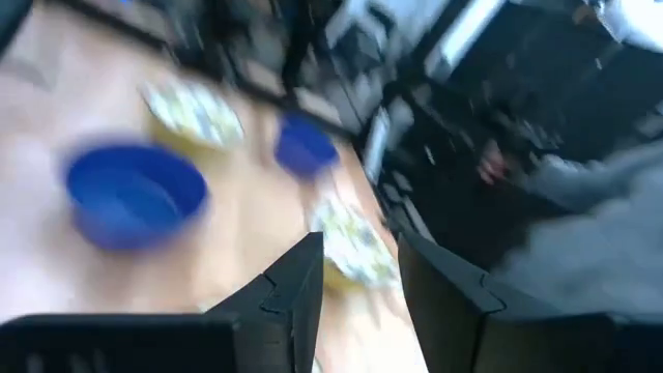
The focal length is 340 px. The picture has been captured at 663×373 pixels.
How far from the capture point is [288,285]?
68 millimetres

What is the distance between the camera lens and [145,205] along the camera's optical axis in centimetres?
33.8

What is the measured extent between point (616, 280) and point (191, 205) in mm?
662

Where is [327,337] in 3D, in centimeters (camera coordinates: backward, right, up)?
(-34.7, -0.6, -15.3)

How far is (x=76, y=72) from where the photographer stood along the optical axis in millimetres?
436

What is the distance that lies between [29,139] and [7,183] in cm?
6.5

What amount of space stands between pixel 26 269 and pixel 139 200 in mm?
114

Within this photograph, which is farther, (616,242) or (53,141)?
(616,242)

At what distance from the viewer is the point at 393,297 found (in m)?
0.461

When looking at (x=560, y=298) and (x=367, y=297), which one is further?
(x=560, y=298)

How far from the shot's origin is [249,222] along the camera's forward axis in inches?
16.15

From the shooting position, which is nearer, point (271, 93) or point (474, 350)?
point (474, 350)

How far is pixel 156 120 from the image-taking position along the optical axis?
383 mm

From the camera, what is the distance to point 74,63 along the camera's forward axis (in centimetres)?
44.6

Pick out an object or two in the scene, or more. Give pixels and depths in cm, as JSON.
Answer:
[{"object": "floral bowl", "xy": [352, 244], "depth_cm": 44.4}]

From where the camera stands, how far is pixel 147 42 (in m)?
0.589

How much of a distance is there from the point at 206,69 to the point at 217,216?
14.34 inches

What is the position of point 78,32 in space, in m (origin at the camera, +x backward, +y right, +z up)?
(-0.508, -0.392, 0.241)
